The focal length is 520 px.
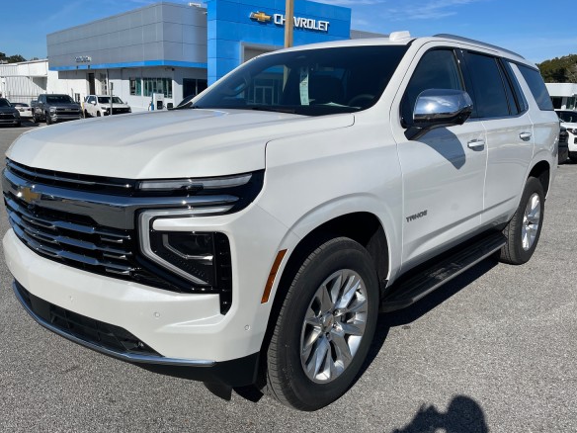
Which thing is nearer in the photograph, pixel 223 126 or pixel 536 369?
pixel 223 126

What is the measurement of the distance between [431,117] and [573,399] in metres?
1.80

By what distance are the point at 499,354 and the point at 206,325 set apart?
2239mm

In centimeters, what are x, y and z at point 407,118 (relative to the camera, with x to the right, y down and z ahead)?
(74, -61, 322)

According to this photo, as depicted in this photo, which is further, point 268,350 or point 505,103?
point 505,103

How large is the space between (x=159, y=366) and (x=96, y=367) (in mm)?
1137

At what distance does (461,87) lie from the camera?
13.0 feet

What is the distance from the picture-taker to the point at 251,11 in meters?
32.5

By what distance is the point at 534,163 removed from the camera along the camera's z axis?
16.6ft

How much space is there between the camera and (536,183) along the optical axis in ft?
17.3

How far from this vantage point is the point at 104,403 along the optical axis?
2.81 m

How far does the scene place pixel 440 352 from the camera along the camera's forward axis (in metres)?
3.49

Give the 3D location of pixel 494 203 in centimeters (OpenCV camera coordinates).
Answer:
(173, -11, 434)

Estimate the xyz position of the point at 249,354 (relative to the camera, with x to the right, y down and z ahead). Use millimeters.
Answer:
(-174, 614, 2301)

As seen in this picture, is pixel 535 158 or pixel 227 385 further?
pixel 535 158

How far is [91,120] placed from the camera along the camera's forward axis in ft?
10.2

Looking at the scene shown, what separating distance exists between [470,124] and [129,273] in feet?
9.16

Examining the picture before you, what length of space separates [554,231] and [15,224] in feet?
21.5

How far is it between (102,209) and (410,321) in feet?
8.60

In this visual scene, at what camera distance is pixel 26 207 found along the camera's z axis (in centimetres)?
260

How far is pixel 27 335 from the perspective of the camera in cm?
356

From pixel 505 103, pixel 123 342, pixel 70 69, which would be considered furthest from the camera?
pixel 70 69

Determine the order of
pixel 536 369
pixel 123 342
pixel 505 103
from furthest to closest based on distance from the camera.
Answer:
pixel 505 103 → pixel 536 369 → pixel 123 342
